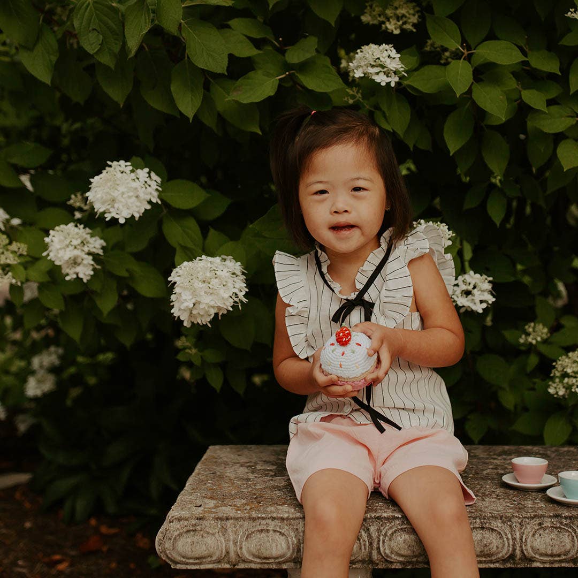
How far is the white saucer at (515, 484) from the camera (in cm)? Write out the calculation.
Edge pixels: (501, 480), (557, 483)
Actual size ≈ 15.8 cm
Size in the image = √((557 − 501)² + (483 − 480)²) = 56 px
Focal length ≈ 760 px
Distance = focal length × actual size ÷ size in the image = 760 × 15.8 ÷ 56 = 214.4 cm
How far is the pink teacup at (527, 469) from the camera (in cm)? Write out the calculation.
Edge pixels: (511, 466), (547, 466)
Actual size ≈ 10.3 cm
Size in the image = 547 − 511 = 36 px
Distance = focal length × actual size ÷ size in the image = 760 × 10.3 ÷ 36 = 217.4 cm
